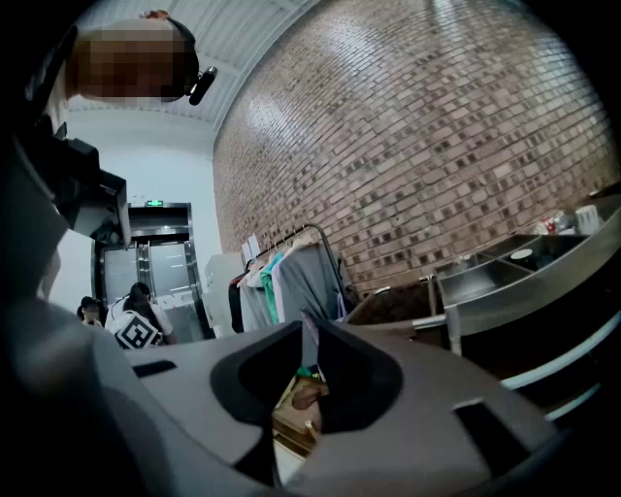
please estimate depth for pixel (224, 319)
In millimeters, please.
1575mm
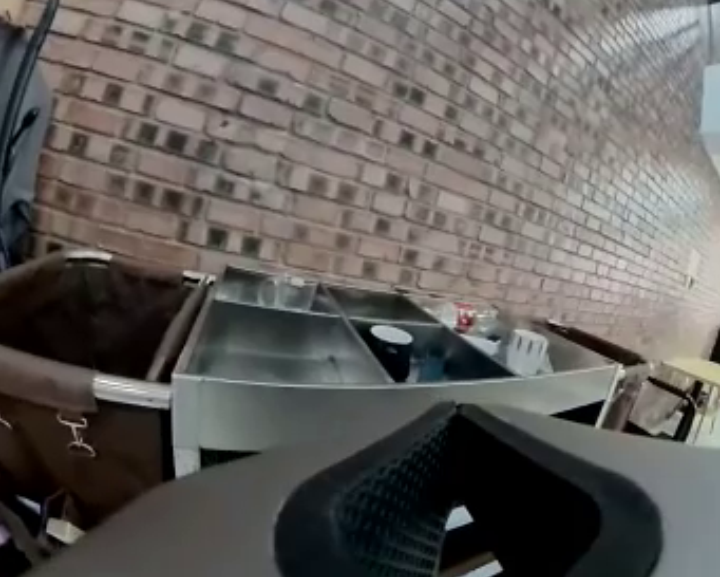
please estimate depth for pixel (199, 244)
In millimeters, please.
721mm
